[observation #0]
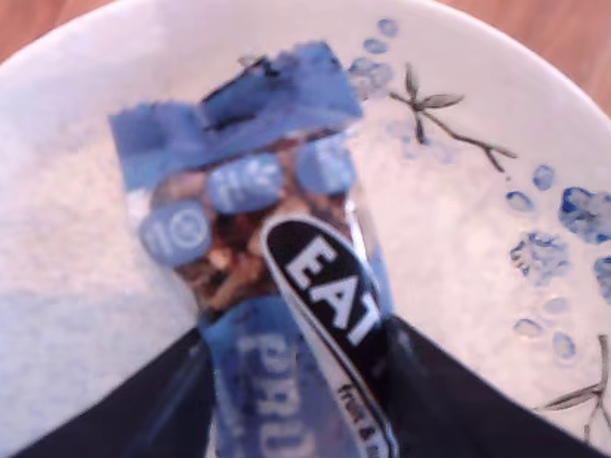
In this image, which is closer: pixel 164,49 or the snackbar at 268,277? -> Closer: the snackbar at 268,277
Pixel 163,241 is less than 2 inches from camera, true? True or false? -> False
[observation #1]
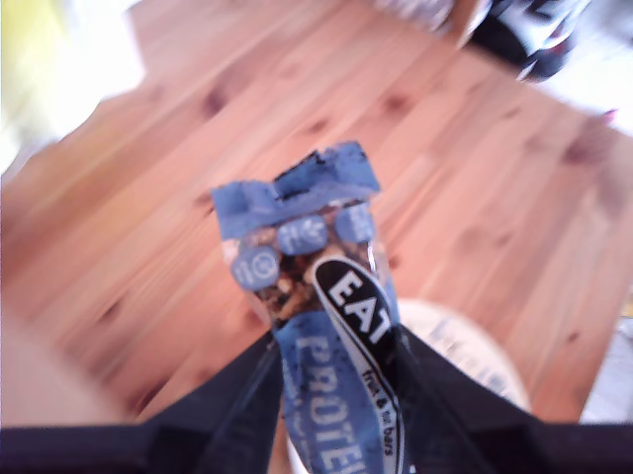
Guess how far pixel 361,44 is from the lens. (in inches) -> Its depth is about 25.2 inches.
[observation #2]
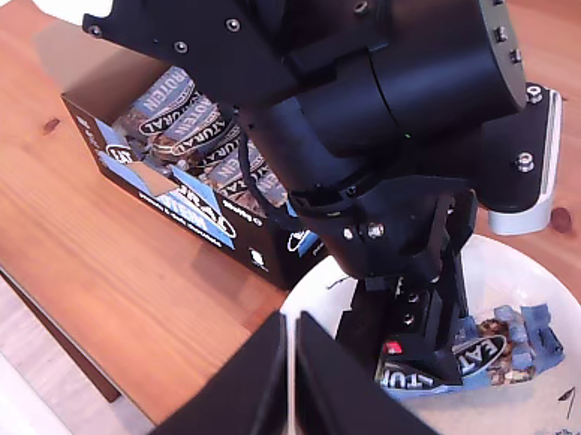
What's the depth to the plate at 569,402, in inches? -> Close to 15.7 inches.
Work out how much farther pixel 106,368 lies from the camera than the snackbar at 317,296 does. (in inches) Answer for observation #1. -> It's 11.4 inches farther away.
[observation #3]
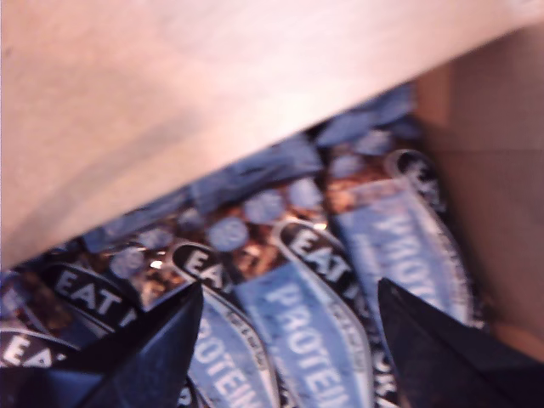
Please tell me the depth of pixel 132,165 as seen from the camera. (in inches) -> Looks like 2.6 inches.
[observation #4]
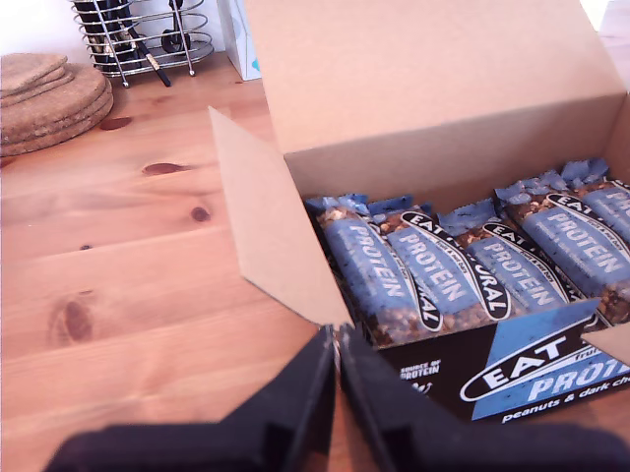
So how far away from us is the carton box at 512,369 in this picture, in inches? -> It's 7.0 inches away.
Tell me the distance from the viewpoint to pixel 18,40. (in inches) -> Somewhere near 23.8 inches.
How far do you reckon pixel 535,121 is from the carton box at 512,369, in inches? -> It's about 6.7 inches.
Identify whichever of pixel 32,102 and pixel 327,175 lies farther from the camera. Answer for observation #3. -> I'd go with pixel 327,175.
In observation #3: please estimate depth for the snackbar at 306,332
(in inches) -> The depth is 5.3 inches.
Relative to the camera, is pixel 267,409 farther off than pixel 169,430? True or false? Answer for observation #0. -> True
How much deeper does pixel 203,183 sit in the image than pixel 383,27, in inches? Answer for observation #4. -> Approximately 4.8 inches.
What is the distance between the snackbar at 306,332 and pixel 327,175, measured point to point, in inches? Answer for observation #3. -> Looks like 2.2 inches.
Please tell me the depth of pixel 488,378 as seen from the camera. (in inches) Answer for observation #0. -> It's about 7.0 inches away.
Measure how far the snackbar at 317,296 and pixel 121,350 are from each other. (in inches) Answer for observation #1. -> ~14.2 inches
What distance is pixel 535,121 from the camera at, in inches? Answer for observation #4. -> 11.0 inches or so.
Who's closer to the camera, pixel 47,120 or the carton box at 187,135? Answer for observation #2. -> Pretty sure it's the carton box at 187,135.
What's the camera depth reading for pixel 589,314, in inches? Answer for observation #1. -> It's roughly 17.8 inches from the lens.
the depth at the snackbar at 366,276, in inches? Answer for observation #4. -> Its depth is about 8.9 inches.
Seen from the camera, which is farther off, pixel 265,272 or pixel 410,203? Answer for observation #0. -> I'd go with pixel 410,203.
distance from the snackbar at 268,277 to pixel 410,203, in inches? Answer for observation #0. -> It's about 2.9 inches.
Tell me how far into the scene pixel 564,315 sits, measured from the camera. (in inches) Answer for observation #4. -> It's roughly 6.3 inches from the lens.
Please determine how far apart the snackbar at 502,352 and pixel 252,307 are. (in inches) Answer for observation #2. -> Somewhere around 7.4 inches.
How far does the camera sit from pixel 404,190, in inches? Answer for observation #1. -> Approximately 20.4 inches.
